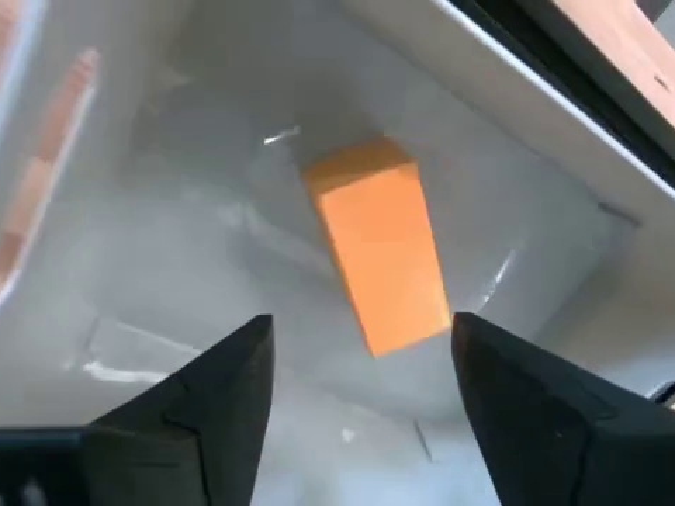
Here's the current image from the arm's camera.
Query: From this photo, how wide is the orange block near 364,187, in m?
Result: 0.030 m
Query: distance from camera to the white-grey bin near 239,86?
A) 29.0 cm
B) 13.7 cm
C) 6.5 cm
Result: B) 13.7 cm
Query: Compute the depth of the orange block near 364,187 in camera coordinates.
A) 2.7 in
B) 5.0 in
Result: B) 5.0 in
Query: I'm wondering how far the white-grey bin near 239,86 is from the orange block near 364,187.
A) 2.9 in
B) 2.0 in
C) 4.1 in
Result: B) 2.0 in
